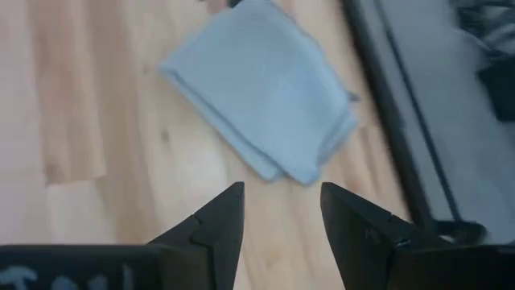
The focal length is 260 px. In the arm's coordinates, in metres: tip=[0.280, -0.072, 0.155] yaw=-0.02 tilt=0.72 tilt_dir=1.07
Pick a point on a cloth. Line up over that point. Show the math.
Cloth: pixel (249, 71)
Going straight down, the gripper lands at: (204, 206)
Error right in the image ≈ 0.047 m
Error up in the image ≈ 0.162 m
Image right, in the arm's axes = (cos(yaw), sin(yaw)) = (cos(-0.02), sin(-0.02)) = (1.000, -0.020)
Image up, in the arm's axes = (-sin(yaw), cos(yaw)) = (0.020, 1.000)
Move = error right * image right + error up * image up = 0.047 * (1.000, -0.020) + 0.162 * (0.020, 1.000) = (0.050, 0.161) m
New position = tip + move = (0.280, -0.072) + (0.050, 0.161) = (0.330, 0.089) m
Distance to move = sqrt(0.050^2 + 0.161^2) = 0.169 m
Lined up to begin with (within 0.02 m)? 0.169 >= 0.02, so no
